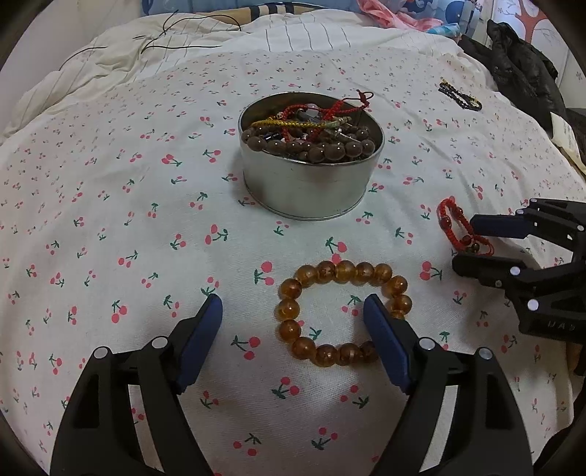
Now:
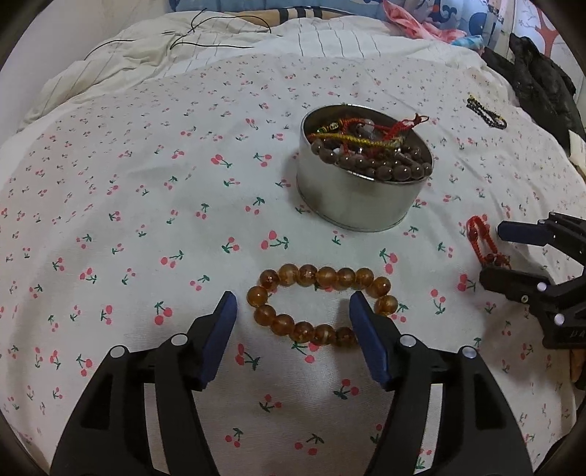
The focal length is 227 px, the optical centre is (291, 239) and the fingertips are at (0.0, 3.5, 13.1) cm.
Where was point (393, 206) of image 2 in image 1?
[339, 191]
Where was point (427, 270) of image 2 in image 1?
[381, 258]
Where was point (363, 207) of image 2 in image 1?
[305, 195]
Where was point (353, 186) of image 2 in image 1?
[290, 173]
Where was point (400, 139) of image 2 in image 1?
[342, 119]
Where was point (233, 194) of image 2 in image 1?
[180, 192]
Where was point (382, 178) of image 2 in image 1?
[314, 160]
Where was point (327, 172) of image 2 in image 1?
[263, 161]
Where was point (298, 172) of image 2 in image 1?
[243, 164]
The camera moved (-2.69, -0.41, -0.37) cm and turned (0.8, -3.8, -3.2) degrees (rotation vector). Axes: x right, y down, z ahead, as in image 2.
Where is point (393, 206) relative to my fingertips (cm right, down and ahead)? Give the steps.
In image 1: (339, 191)
Lens distortion: too large to triangulate
Depth ≈ 13.3 cm
Right of the camera ≈ 6.5 cm
Down from the camera ≈ -2.1 cm
Offset = (right, down, depth) - fingertips = (6.5, -2.1, 13.3) - (0.0, 3.5, 13.1) = (6.5, -5.6, 0.2) cm
Between the fingers? no
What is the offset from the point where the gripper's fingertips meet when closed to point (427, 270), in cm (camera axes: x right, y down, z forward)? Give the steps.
In image 1: (381, 258)
Lens distortion: too large to triangulate
Depth ≈ 13.3 cm
Right of the camera ≈ 9.2 cm
Down from the camera ≈ 2.1 cm
Offset = (right, down, depth) - fingertips = (9.2, 2.1, 13.3) - (0.0, 3.5, 13.1) = (9.2, -1.4, 0.2) cm
Between the fingers? no
